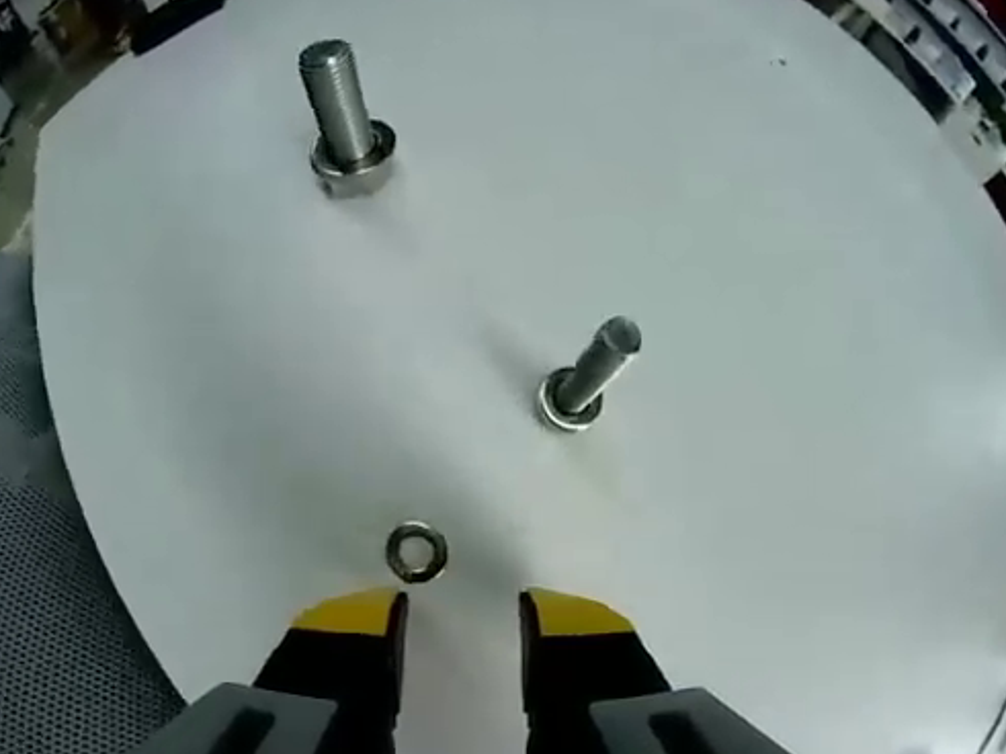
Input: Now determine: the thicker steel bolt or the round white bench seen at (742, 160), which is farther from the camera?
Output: round white bench
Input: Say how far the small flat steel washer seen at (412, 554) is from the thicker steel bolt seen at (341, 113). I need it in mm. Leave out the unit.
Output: 157
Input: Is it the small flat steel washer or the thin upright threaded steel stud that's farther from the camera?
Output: small flat steel washer
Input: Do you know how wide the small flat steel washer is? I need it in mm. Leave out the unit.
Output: 20
